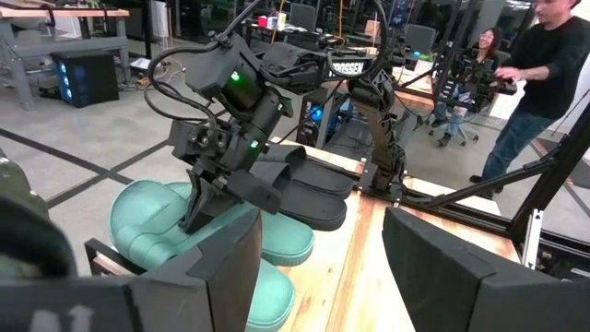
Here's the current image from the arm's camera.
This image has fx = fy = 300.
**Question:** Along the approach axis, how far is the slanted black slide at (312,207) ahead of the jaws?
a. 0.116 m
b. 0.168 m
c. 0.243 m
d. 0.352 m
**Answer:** d

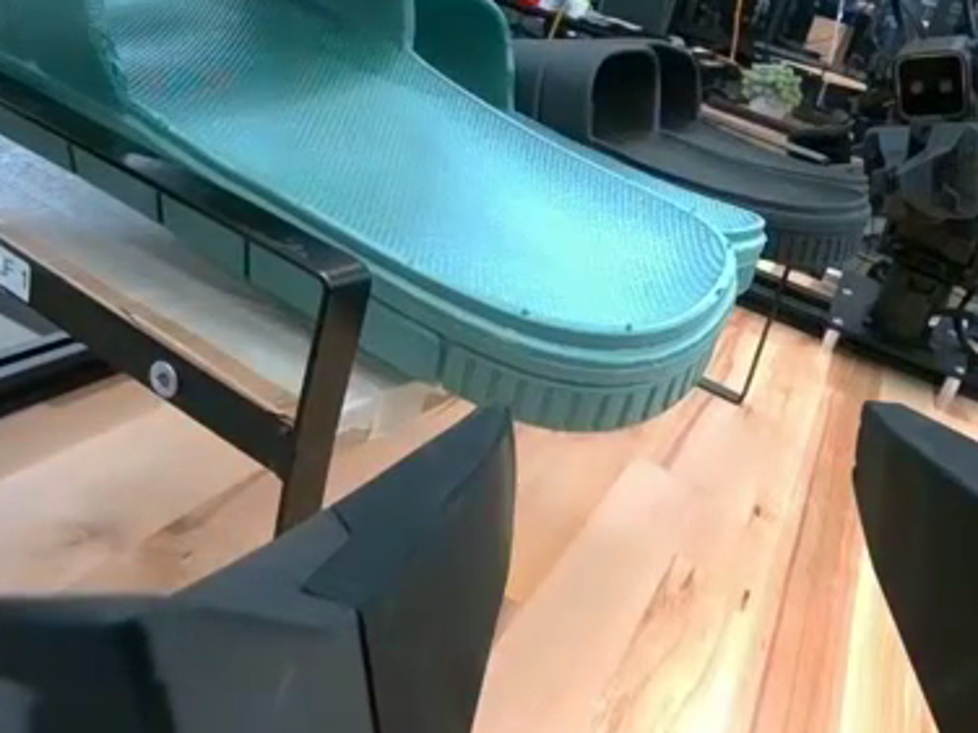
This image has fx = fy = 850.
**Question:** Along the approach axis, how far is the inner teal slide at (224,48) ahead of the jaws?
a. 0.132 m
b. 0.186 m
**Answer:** a

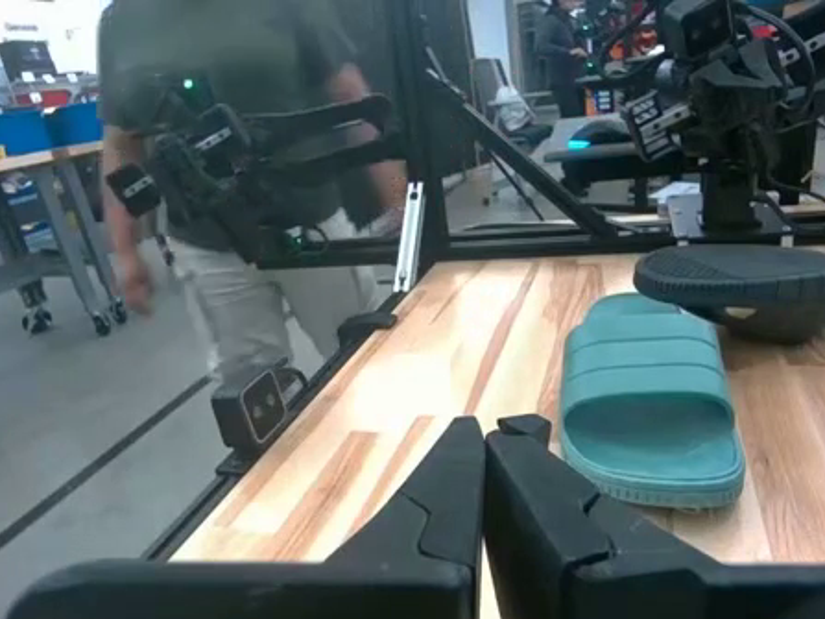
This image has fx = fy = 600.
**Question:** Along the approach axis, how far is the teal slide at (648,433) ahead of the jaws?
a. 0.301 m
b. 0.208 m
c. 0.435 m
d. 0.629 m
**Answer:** b

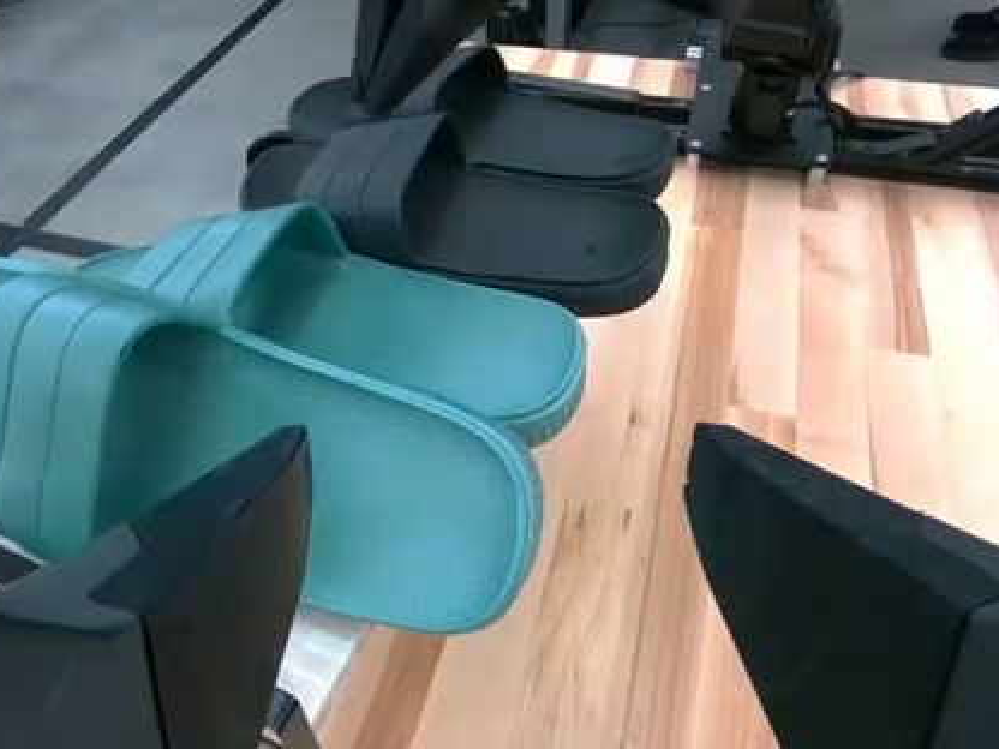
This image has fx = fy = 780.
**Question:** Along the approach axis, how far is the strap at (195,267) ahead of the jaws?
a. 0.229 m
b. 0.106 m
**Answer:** a

